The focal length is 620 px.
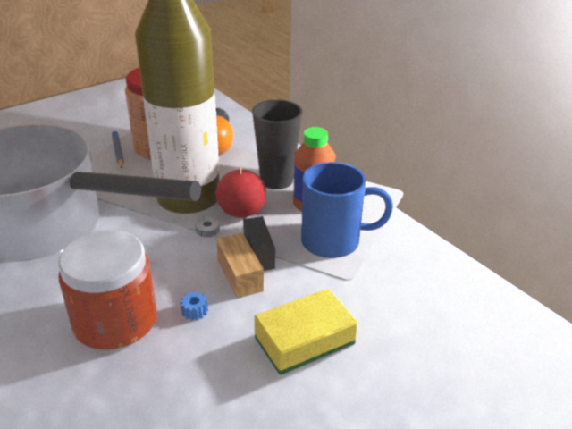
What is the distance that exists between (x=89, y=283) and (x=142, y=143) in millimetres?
376

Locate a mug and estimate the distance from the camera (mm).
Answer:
(337, 213), 722 mm

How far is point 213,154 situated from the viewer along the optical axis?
80.8cm

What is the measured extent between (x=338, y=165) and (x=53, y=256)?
0.366 metres

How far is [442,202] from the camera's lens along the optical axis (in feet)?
3.913

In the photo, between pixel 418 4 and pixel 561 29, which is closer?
pixel 561 29

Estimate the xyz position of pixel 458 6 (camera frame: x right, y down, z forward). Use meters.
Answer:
(0.279, -0.335, 1.006)

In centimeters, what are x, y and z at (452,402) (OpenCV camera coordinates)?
(16.0, 18.0, 59.7)

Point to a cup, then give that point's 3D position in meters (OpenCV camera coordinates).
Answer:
(276, 140), at (-0.012, -0.098, 0.826)

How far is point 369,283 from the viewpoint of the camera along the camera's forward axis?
2.395 ft

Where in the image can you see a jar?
(107, 289)

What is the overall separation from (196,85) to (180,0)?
9.6 centimetres

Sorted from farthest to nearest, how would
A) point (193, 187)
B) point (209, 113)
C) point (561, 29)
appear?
point (561, 29), point (209, 113), point (193, 187)

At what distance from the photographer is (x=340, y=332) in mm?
628

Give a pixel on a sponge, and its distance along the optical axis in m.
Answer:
(305, 331), 0.623 m

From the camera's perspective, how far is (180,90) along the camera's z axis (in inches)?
28.67

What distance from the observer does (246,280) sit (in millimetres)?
696

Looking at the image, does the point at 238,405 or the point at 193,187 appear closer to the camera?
the point at 238,405

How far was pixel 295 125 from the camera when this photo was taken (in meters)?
0.823

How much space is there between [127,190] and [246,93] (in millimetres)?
2031

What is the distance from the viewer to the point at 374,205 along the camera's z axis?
0.855 metres
